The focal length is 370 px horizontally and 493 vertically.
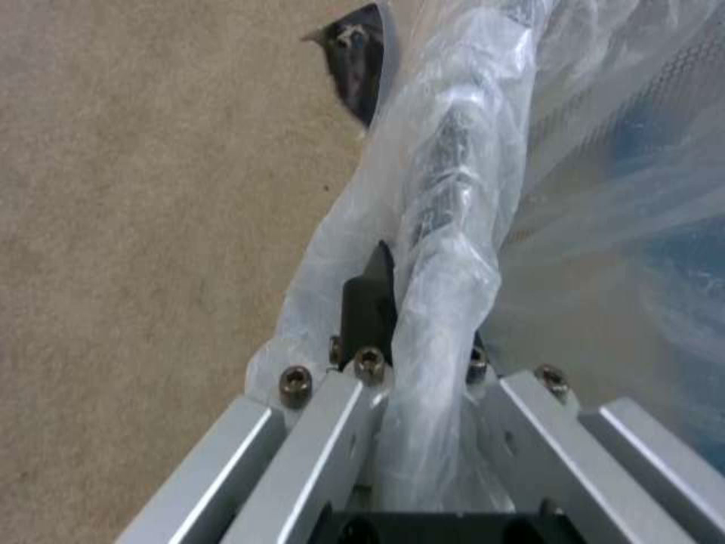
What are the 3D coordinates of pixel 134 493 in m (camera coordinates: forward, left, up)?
(0.374, 0.235, -0.170)

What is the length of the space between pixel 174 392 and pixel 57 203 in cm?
19.9

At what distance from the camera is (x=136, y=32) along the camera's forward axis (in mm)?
431

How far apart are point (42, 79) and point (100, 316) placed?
0.672 feet

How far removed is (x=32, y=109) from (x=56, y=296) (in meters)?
0.15

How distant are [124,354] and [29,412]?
0.10 metres

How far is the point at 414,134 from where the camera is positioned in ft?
0.41

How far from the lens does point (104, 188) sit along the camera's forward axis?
390mm

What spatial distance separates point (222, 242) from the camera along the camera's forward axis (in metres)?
0.44

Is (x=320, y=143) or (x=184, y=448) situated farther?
(x=320, y=143)

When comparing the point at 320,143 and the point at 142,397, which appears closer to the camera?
the point at 142,397

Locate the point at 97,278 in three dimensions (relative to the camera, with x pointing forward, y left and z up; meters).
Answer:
(0.409, 0.297, -0.004)

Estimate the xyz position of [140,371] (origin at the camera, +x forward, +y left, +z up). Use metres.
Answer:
(0.401, 0.244, -0.081)

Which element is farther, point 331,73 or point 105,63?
point 331,73

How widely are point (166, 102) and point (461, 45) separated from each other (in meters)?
0.41

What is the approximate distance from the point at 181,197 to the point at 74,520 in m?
0.27

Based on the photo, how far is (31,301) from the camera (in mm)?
393

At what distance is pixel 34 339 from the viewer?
1.272ft

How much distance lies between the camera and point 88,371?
1.284 feet

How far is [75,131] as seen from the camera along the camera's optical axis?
0.39m

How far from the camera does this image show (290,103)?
1.561 ft
